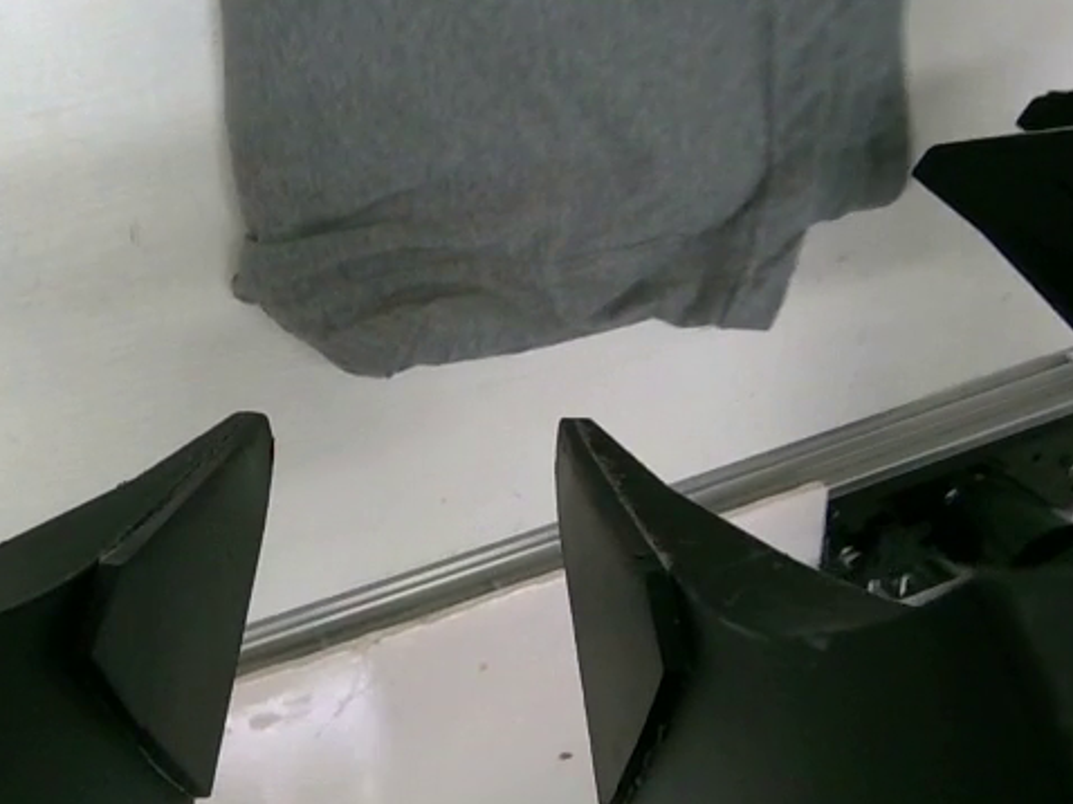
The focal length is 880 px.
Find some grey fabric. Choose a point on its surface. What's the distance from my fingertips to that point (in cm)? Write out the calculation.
Where the fingertips would meet: at (409, 435), depth: about 14.9 cm
Grey fabric: at (564, 41), depth: about 31.0 cm
Forward = object depth - fingertip depth = 31.0 - 14.9 = 16.1 cm
Right of the fingertips: about 4.9 cm
Down from the fingertips: about -12.0 cm
Straight-line distance = sqrt(forward^2 + right^2 + down^2) = sqrt(16.1^2 + 4.9^2 + (-12.0)^2) = 20.7 cm
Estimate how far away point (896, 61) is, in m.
0.349
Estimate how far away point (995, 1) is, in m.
0.395
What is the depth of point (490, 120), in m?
0.314
